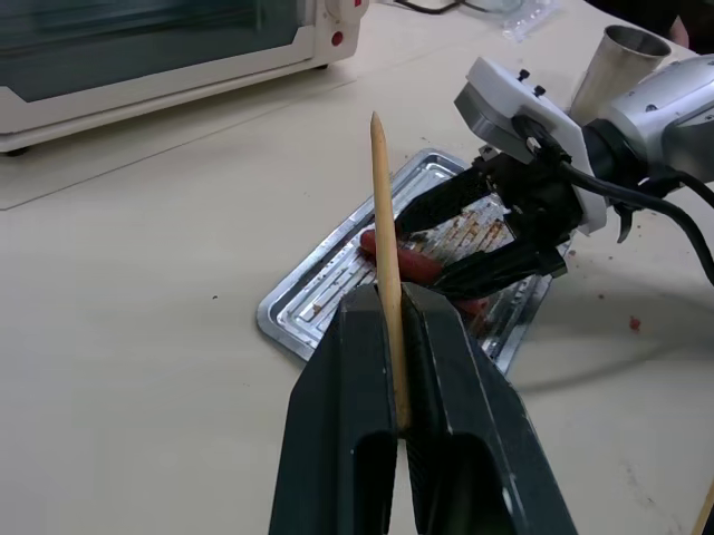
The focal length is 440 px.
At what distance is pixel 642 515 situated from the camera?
223mm

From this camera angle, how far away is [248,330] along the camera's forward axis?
0.844 feet

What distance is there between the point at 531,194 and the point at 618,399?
0.444 feet

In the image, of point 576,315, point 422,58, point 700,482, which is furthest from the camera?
point 422,58

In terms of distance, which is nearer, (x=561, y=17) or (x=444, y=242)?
(x=444, y=242)

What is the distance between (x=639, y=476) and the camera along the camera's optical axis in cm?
23.5

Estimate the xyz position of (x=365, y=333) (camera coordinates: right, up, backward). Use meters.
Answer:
(0.002, -0.011, -0.072)

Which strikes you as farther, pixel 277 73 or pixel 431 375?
pixel 277 73

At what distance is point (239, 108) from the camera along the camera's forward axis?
39.3cm

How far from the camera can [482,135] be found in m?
0.225

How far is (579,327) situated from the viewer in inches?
11.37

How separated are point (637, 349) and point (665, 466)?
73 mm

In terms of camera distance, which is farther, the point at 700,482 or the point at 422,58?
the point at 422,58

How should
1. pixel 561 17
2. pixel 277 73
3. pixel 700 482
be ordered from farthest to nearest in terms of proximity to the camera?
pixel 561 17
pixel 277 73
pixel 700 482

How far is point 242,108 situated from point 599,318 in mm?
335

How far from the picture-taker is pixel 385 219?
11.3 centimetres

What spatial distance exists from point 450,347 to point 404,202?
28.1 cm

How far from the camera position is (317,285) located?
0.919 feet

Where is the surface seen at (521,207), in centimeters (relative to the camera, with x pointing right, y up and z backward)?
(9.5, 3.5, -25.0)

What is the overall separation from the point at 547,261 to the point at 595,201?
0.040m

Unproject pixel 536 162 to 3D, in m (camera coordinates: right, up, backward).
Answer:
(0.094, 0.056, -0.227)

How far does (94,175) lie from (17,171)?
0.166 ft

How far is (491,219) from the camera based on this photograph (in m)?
0.341
